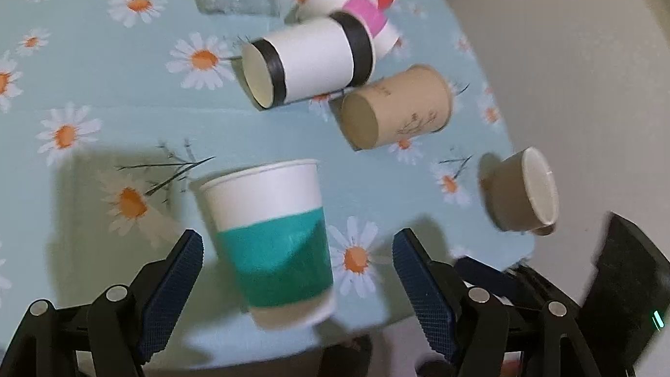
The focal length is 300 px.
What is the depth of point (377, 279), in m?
0.232
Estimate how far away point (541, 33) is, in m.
0.534
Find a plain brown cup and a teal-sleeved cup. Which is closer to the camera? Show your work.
Plain brown cup: pixel (410, 103), depth ≈ 24.0 cm
Teal-sleeved cup: pixel (267, 211), depth ≈ 15.0 cm
Depths: 15.0 < 24.0
Answer: teal-sleeved cup
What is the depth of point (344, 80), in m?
0.240
